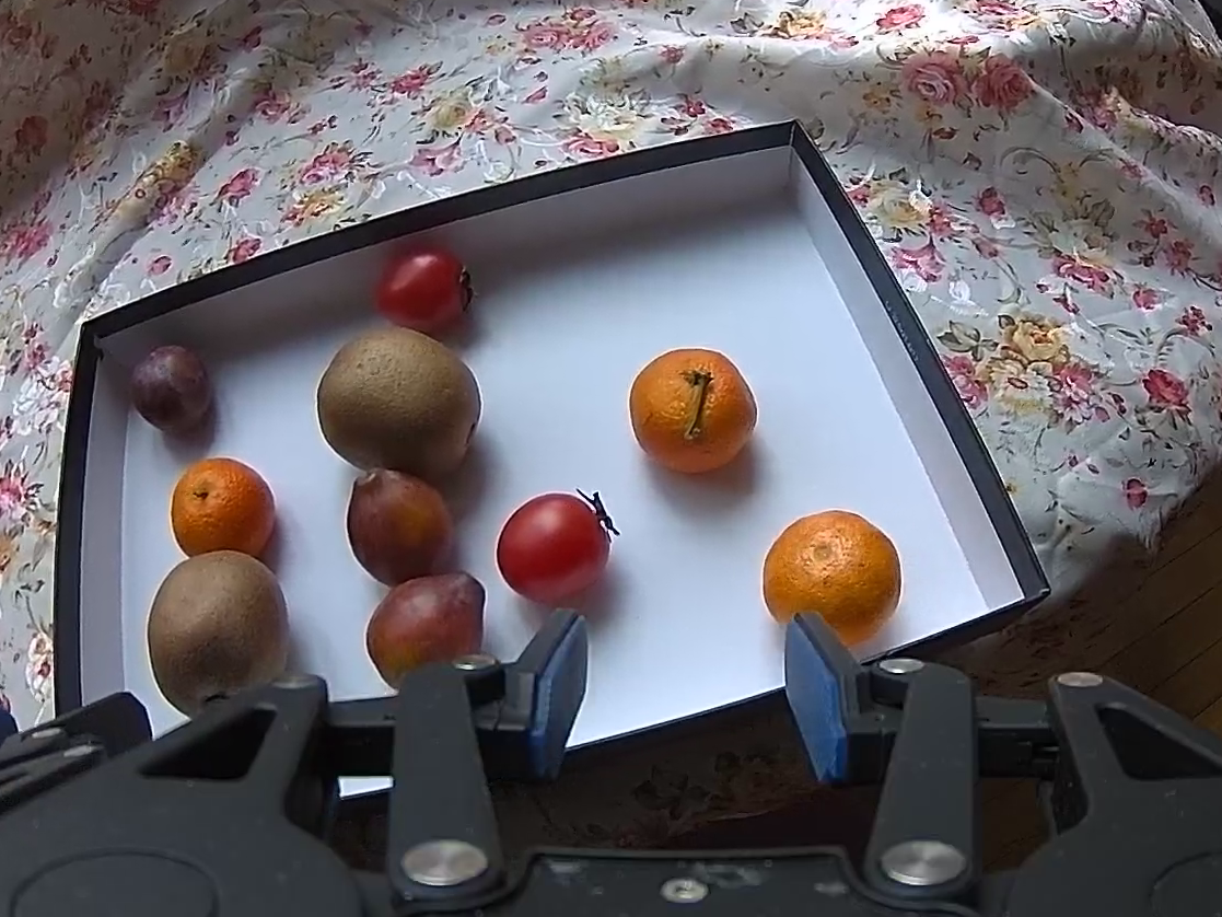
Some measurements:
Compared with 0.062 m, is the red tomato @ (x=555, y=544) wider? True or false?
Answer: false
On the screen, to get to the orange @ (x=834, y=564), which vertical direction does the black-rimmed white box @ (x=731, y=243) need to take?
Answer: down
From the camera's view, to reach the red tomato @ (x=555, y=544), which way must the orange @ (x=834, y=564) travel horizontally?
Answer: left
